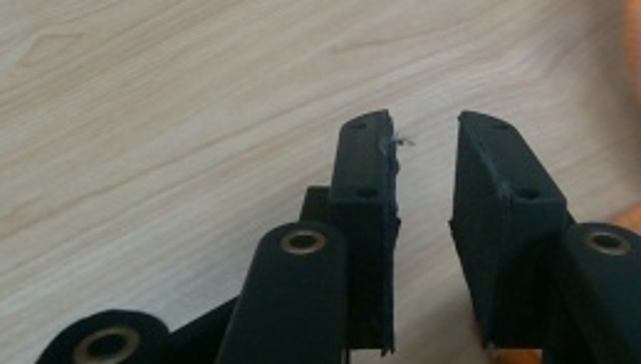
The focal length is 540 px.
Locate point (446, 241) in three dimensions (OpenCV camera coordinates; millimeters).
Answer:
(35, 16, 146)

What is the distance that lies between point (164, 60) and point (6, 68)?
0.172 ft

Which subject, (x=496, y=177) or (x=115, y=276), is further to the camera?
(x=115, y=276)

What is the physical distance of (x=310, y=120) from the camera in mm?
167

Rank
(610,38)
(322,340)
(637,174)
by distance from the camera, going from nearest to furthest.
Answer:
(322,340) → (637,174) → (610,38)

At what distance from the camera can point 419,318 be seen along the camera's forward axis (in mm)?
137

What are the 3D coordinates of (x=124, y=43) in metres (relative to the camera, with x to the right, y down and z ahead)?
(-0.066, -0.048, 0.187)

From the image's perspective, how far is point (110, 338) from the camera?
0.213ft

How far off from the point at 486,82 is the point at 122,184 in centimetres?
11.5

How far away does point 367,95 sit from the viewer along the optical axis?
0.556 ft

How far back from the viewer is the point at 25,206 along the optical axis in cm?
16.2

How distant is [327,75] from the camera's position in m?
0.174

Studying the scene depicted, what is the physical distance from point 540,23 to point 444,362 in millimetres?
118

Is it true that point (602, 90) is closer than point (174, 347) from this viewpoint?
No

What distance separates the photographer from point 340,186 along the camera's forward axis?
0.264ft

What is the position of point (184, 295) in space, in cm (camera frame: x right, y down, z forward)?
(-3.5, 2.9, 14.6)

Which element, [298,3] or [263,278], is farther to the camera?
[298,3]

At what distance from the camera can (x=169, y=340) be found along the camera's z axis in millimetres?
65

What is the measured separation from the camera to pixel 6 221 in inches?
6.31

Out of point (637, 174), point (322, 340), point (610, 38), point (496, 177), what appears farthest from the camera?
point (610, 38)

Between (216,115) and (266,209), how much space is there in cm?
3.7

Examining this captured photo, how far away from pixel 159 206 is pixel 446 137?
0.282ft

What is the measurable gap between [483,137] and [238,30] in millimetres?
120
